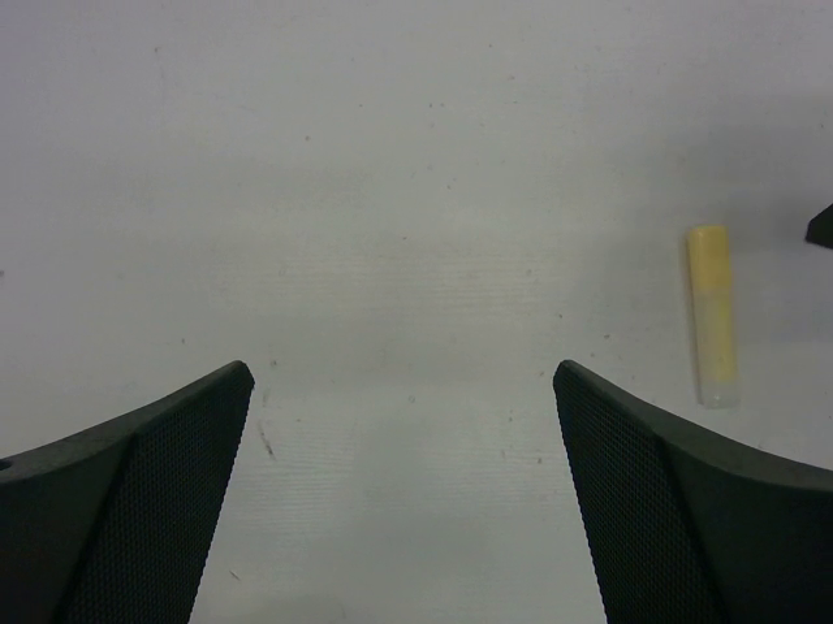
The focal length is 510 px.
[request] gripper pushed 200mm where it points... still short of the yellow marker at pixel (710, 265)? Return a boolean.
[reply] false
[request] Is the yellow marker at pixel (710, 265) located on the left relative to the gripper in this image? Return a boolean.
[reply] false
